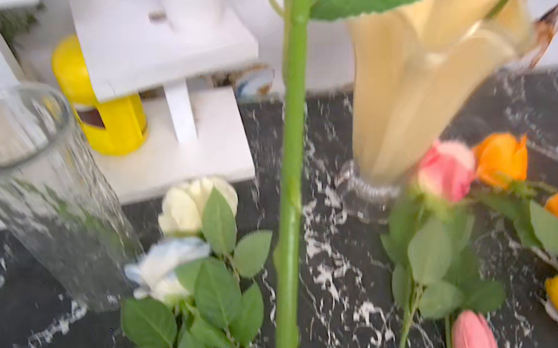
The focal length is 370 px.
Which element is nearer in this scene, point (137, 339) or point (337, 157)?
point (137, 339)

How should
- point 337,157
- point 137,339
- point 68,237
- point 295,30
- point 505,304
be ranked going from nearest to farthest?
point 295,30 → point 68,237 → point 137,339 → point 505,304 → point 337,157

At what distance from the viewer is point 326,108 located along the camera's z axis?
0.55m

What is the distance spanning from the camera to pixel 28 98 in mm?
265

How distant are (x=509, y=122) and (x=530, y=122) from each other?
0.107 ft

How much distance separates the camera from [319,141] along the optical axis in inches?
20.06

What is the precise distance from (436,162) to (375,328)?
166 millimetres

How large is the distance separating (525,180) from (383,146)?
0.811ft

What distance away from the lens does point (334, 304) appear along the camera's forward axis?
367 millimetres

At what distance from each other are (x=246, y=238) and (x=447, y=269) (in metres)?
0.20

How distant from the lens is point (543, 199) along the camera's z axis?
1.478 feet

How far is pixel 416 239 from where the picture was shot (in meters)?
0.36

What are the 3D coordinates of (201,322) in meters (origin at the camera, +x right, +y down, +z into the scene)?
(-0.067, 0.122, 0.318)

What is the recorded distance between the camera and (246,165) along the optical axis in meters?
0.46

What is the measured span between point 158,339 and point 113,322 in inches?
2.63

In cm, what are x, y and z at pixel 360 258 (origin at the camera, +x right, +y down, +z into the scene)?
(8.9, 8.8, 40.0)

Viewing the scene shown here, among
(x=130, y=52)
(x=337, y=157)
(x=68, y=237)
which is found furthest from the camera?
(x=337, y=157)

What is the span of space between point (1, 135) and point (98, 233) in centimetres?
9.0

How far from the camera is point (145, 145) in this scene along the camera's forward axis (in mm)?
475

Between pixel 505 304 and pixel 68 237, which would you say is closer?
pixel 68 237

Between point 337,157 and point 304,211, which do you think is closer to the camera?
point 304,211

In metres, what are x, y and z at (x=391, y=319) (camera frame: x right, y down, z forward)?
(0.112, 0.136, 0.358)

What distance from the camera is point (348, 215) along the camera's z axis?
43.4 cm
